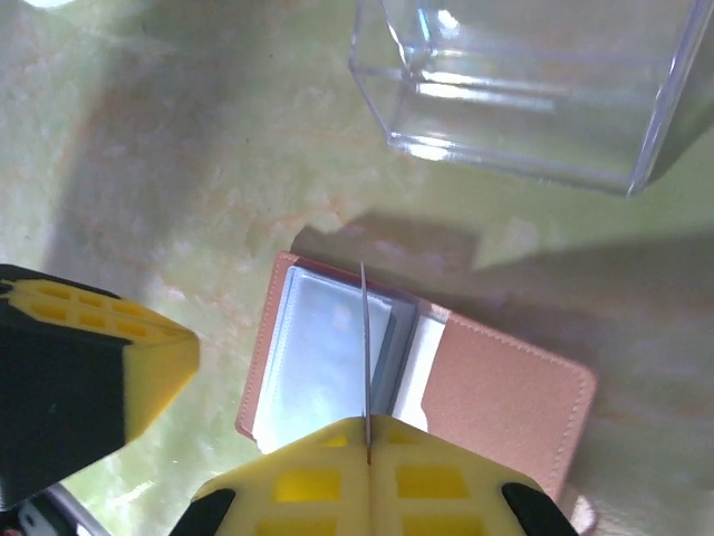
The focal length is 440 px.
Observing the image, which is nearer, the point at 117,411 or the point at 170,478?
the point at 117,411

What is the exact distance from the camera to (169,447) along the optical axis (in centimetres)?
28.1

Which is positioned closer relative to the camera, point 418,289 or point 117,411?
point 117,411

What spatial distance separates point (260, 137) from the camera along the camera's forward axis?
0.798ft

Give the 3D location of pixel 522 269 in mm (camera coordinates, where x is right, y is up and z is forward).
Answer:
(65, 0, 173)

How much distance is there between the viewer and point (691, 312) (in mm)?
145

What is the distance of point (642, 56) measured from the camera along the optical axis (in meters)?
0.152

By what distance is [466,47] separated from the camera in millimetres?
183

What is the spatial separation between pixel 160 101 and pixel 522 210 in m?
0.247

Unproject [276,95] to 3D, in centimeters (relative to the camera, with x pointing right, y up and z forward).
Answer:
(-4.6, 9.5, 23.8)

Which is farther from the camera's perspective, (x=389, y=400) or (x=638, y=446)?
(x=389, y=400)

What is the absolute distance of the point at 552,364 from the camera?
0.167 m

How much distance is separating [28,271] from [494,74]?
0.636 ft

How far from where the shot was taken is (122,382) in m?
0.133

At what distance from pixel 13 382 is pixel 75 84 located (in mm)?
318

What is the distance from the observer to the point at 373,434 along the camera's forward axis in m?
0.081

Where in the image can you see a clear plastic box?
(536, 78)

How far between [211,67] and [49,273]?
233 millimetres
